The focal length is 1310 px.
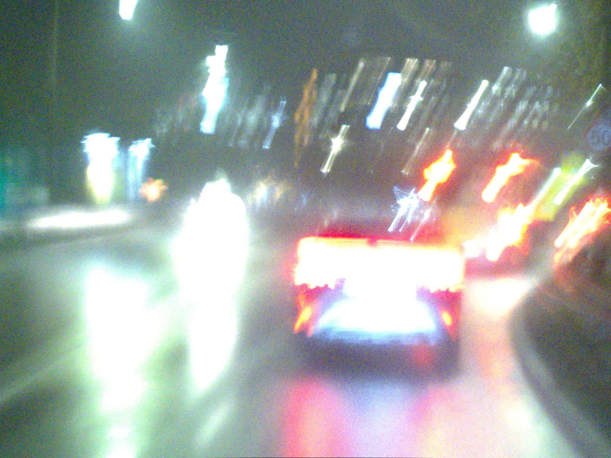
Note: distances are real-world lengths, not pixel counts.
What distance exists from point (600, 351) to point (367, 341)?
111 inches

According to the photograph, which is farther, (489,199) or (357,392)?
(489,199)

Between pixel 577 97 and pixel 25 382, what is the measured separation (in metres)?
16.8

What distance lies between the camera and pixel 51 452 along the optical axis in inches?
324

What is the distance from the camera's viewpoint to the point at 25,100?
38552 millimetres

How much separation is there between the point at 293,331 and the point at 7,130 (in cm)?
2842

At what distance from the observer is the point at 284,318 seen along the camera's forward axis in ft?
41.1

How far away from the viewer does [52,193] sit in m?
65.3

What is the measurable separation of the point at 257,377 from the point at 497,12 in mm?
15991

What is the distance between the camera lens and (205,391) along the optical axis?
10.9 m

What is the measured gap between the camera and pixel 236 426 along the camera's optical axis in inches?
364

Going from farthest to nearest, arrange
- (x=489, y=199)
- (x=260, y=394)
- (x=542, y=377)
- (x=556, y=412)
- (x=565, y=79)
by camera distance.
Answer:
(x=489, y=199) → (x=565, y=79) → (x=542, y=377) → (x=260, y=394) → (x=556, y=412)

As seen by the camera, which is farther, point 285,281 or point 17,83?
point 17,83

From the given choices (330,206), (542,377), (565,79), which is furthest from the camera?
(565,79)

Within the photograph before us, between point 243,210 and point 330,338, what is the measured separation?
56.3 m

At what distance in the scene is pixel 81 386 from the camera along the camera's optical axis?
441 inches

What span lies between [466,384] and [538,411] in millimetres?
1695

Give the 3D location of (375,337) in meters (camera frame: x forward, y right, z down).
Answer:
(12.41, 0.67, 1.02)

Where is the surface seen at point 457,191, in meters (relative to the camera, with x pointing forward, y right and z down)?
(36.82, 4.28, -1.05)

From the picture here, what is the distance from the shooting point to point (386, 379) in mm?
12313

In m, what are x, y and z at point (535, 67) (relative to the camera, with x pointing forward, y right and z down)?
(21.25, 3.73, -2.61)

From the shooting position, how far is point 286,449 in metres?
8.55

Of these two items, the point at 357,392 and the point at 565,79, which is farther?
the point at 565,79
